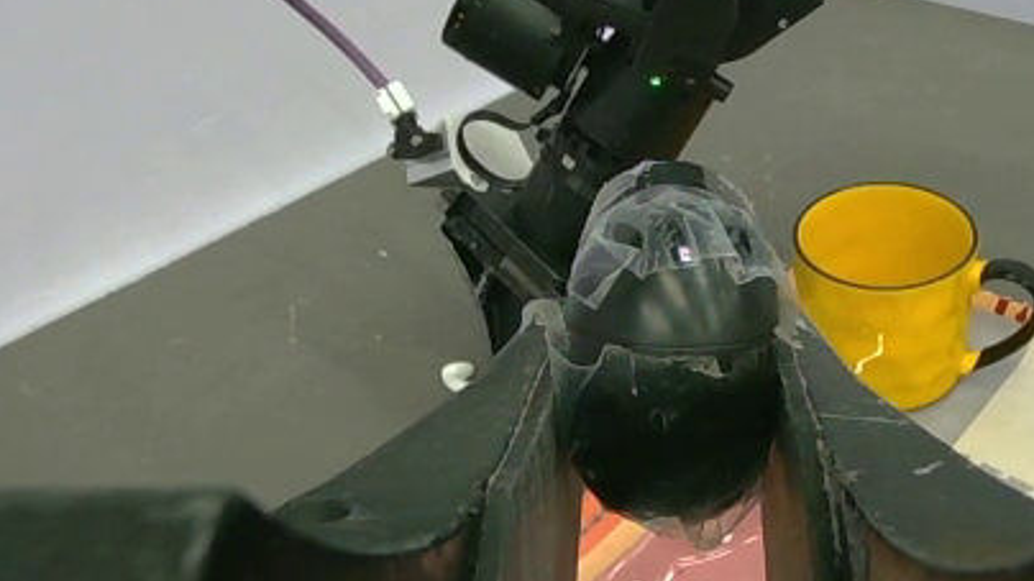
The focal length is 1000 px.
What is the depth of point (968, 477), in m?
0.082
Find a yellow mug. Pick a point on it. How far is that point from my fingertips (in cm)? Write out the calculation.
Where the fingertips would meet: pixel (672, 322), depth ≈ 14.9 cm
Yellow mug: pixel (899, 257), depth ≈ 52.6 cm
Forward = object depth − fingertip depth = 52.6 − 14.9 = 37.7 cm
Right of the fingertips ≈ 12.2 cm
Down from the fingertips ≈ 1.4 cm
Distance = √(forward² + right² + down²) = √(37.7² + 12.2² + 1.4²) = 39.6 cm
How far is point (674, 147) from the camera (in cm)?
45.8
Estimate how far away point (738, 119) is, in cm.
78.0
